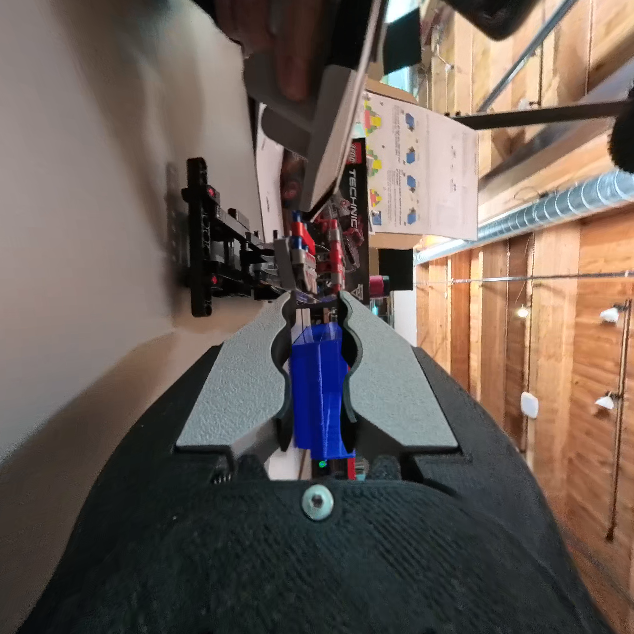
Q: Give the 3D distance separating the spot at pixel [555, 129] and the spot at pixel [45, 220].
A: 3.17 m
Q: Work out how far the spot at pixel [526, 383] is from the camera's viewpoint.
A: 3.90 m
Q: Is it the spot at pixel [592, 402] or the spot at pixel [147, 58] that's closer to the camera?
A: the spot at pixel [147, 58]
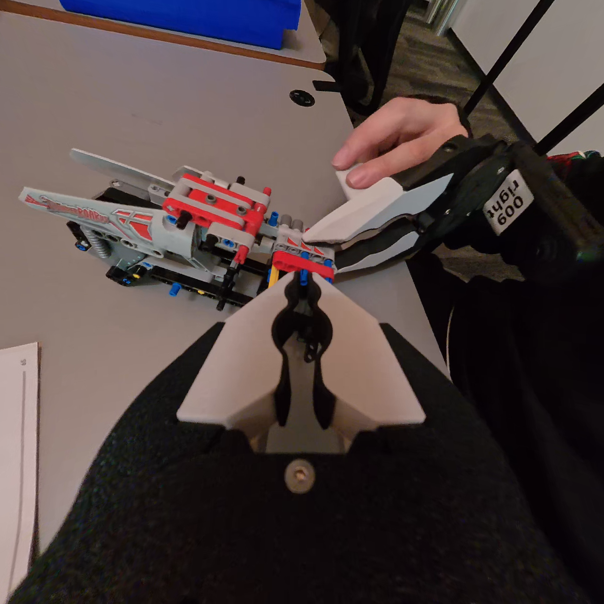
Q: Give the 3D distance separating the spot at pixel [545, 312] and the spot at pixel [13, 262].
A: 0.45 m
Q: Work out how far the spot at pixel [369, 574] is from the camera's viewpoint.
A: 0.04 m
Q: Is it the spot at pixel [149, 26] or the spot at pixel [408, 327] that's closer to the camera?
A: the spot at pixel [408, 327]
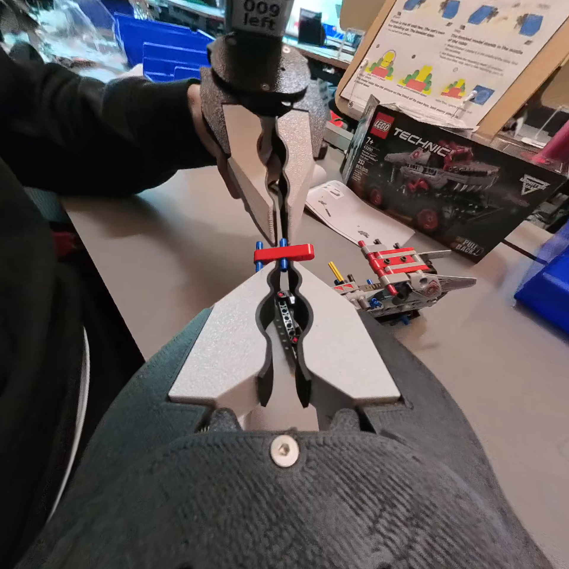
Q: Give the 3D distance separating the spot at pixel [554, 399] and the spot at pixel [388, 406].
A: 0.31 m
Q: Work out how far the spot at pixel [286, 406] is from the camera's viewpoint.
A: 0.19 m
Q: Is it the spot at pixel [388, 406] or the spot at pixel [554, 399] that's closer to the camera?
A: the spot at pixel [388, 406]
